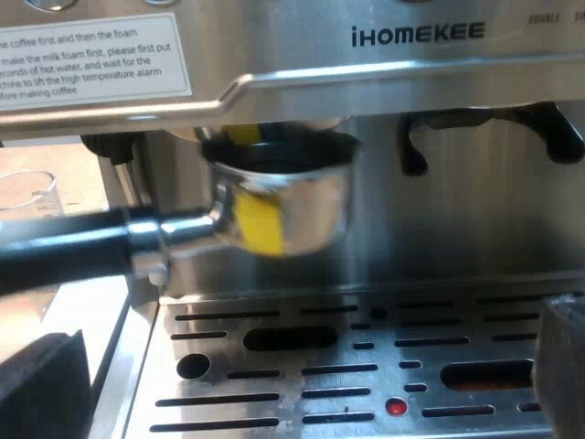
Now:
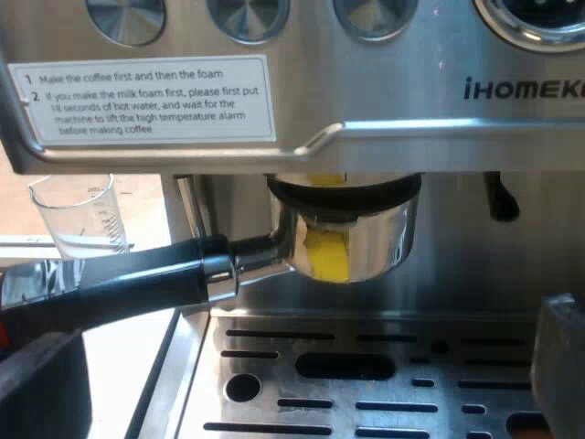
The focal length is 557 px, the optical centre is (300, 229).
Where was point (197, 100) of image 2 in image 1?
[116, 59]
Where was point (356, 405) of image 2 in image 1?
[302, 371]
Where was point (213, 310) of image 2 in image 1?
[162, 299]
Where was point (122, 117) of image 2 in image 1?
[49, 80]
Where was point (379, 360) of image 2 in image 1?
[323, 331]
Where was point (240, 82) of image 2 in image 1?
[154, 39]
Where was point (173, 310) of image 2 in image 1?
[122, 302]
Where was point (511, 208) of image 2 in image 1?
[420, 163]
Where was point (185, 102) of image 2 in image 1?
[105, 62]
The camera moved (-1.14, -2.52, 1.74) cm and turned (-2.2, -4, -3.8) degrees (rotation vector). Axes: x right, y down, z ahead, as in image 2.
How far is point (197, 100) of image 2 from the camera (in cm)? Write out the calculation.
In image 1: (116, 59)
Lens distortion: small
Without the rotation = (116, 59) rotated by (2.2, 4, 3.8) degrees = (168, 28)
Parallax in y = 28 − 100 = -72 px
Pixels from centre = 28 − 229 = -201 px
Depth = (focal length × move down − pixels from centre × move ahead) ÷ parallax = (557 × (-2.52) − (-201) × 1.74) ÷ (-72) = (-1403.64 − (-349.74)) ÷ (-72) = -1053.9 ÷ (-72) = 14.6 cm
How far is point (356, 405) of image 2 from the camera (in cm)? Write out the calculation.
In image 1: (302, 371)
Lens distortion: small
Without the rotation = (302, 371) rotated by (2.2, 4, 3.8) degrees = (332, 350)
Parallax in y = 350 − 405 = -55 px
Pixels from centre = 350 − 229 = 121 px
Depth = (focal length × move down − pixels from centre × move ahead) ÷ parallax = (557 × (-2.52) − 121 × 1.74) ÷ (-55) = (-1403.64 − 210.54) ÷ (-55) = -1614.18 ÷ (-55) = 29.3 cm
